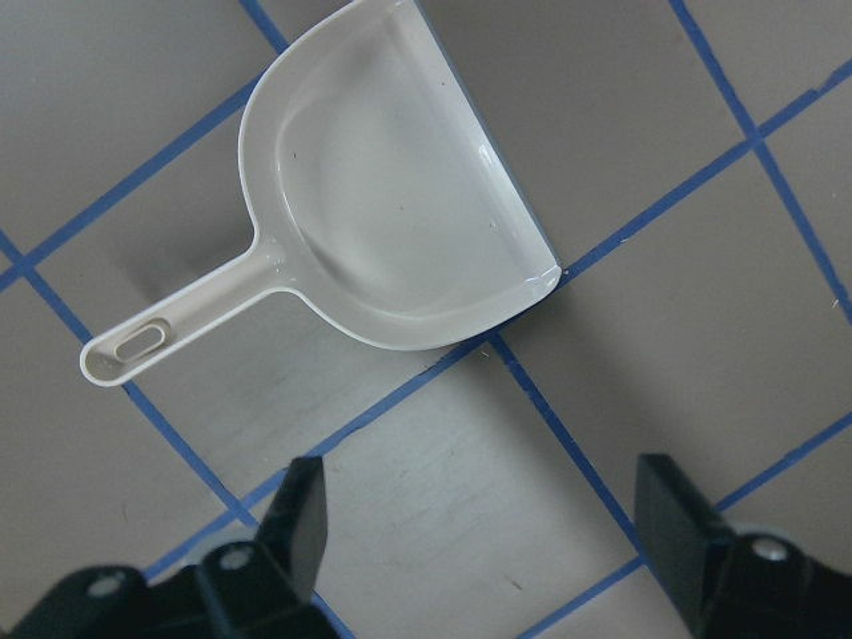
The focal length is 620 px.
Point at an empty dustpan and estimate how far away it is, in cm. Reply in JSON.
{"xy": [386, 200], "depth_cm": 44.4}
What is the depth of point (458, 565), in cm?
50.6
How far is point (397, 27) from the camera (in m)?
0.421
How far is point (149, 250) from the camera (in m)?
0.445
